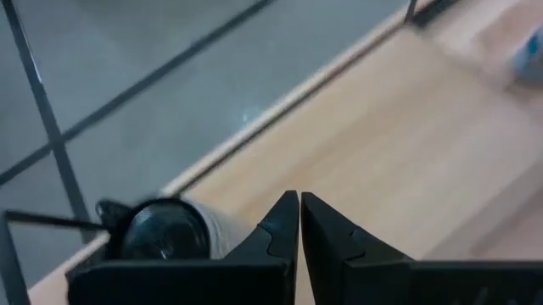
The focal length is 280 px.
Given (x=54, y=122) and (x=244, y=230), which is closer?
(x=244, y=230)

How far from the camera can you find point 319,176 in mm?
283

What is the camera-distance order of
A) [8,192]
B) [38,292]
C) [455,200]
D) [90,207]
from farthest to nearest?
[8,192], [90,207], [38,292], [455,200]

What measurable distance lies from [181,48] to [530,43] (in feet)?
5.10

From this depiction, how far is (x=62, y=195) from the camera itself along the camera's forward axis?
1.36 metres

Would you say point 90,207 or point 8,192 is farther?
point 8,192

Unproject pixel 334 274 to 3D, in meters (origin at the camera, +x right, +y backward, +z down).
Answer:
(0.014, -0.064, 0.028)

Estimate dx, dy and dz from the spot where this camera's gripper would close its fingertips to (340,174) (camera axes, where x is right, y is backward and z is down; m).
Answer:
(0.058, -0.170, 0.001)

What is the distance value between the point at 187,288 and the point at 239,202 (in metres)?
0.26

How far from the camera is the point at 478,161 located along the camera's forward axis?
26.1 cm

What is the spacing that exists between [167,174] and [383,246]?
4.385 ft

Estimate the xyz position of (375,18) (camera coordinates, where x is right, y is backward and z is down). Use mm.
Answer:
(517, -1389, -699)

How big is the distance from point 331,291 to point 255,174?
23.1cm

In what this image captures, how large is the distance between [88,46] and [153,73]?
0.55 metres

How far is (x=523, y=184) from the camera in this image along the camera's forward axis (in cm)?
28.8

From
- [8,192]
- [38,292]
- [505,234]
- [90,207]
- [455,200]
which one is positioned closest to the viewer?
[455,200]

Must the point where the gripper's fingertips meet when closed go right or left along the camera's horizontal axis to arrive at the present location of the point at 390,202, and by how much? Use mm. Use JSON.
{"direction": "right", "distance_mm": 102}

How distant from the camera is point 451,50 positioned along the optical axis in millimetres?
354

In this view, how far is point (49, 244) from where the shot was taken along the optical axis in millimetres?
1275

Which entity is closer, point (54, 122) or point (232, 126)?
point (232, 126)

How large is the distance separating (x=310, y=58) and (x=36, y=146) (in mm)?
1553

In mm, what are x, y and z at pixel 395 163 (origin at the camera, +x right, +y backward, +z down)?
(122, -274, 8)

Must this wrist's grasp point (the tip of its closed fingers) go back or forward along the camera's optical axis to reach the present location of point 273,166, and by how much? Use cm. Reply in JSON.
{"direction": "forward", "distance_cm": 18.6}

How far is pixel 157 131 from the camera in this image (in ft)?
4.54

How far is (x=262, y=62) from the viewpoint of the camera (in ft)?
4.64

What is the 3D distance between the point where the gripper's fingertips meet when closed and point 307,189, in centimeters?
17.4

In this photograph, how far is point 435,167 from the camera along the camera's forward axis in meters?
0.27
